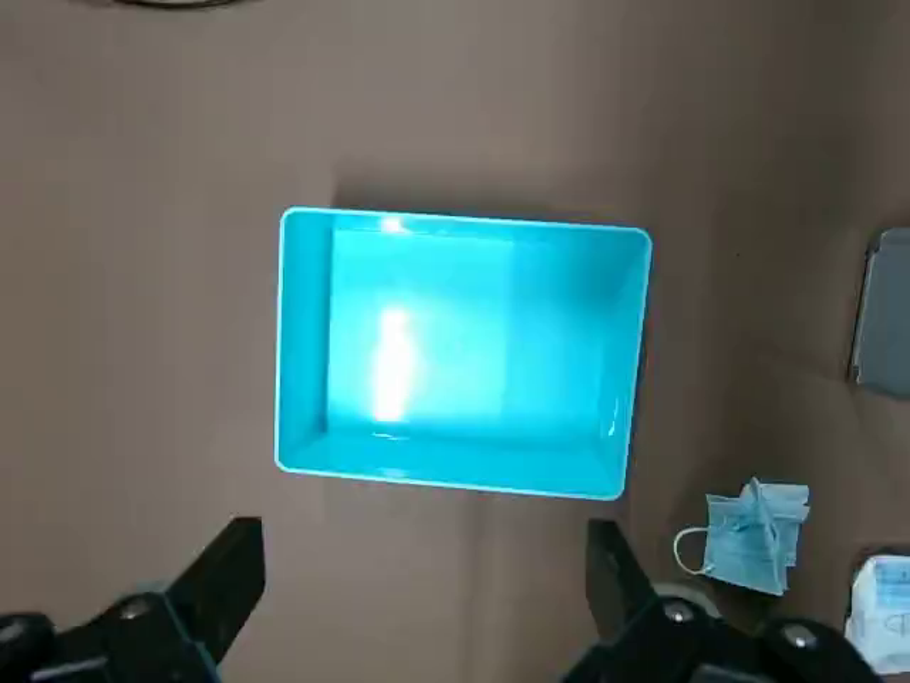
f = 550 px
Query: Would the tool's pointing direction hit within 2 inches of the blue box at column 457, row 473? Return a boolean.
Result: False
Query: In the direction the gripper is pointing, how far off is the blue box at column 457, row 473? In inches, please. Tell me briefly.
Result: Roughly 14.1 inches ahead of the tips.
